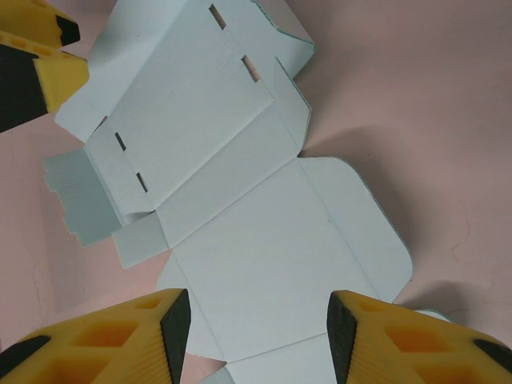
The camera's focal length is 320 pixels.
**Question:** Straight-line distance, gripper fingertips to the paper box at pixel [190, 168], in cm?
**Answer:** 17.2

